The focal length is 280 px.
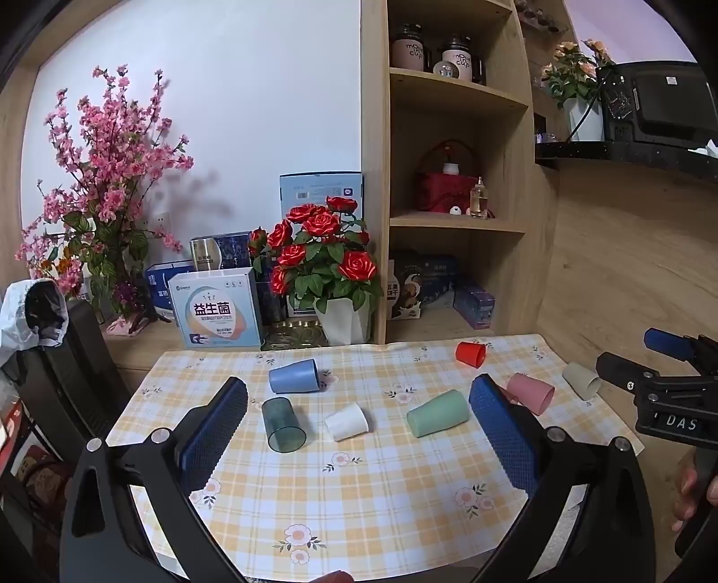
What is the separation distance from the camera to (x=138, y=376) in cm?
69.0

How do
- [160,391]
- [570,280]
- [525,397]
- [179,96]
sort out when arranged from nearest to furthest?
[525,397] → [160,391] → [570,280] → [179,96]

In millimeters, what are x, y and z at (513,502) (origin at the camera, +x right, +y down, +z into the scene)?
(260, 340, 310)

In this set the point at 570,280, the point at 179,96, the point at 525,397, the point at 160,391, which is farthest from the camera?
the point at 179,96

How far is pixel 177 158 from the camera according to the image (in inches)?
26.46

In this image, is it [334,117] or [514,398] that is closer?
[514,398]

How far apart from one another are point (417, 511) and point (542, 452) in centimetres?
39.2

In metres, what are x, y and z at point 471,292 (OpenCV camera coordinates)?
(0.403, -0.019, 0.917)

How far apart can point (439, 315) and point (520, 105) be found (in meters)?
0.787

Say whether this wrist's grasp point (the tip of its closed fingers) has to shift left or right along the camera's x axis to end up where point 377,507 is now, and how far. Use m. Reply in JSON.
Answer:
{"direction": "right", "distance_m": 0.032}

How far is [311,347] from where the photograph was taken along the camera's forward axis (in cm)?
76.3

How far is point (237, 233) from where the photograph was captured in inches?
32.02

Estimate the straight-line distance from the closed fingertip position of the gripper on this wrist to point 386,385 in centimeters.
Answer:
53.0

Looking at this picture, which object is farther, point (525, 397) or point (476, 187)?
point (476, 187)

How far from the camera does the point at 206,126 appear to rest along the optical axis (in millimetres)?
780

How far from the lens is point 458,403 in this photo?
471 millimetres

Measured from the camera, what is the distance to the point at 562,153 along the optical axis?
19.00 inches

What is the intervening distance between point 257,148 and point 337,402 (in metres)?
0.875

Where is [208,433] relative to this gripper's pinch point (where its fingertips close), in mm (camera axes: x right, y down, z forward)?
(-49, 11, -56)

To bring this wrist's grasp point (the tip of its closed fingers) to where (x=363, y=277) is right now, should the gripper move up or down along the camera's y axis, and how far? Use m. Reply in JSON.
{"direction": "up", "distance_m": 0.079}

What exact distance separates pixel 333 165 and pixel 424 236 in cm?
42.9

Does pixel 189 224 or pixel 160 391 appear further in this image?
pixel 189 224

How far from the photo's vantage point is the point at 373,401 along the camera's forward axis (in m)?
0.575

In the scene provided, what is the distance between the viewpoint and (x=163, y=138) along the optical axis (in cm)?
75.9

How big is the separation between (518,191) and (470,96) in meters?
0.314

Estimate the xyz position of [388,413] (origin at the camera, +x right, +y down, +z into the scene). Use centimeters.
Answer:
(6.5, 24.1, 53.9)

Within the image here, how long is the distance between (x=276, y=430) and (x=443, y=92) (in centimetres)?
88.3
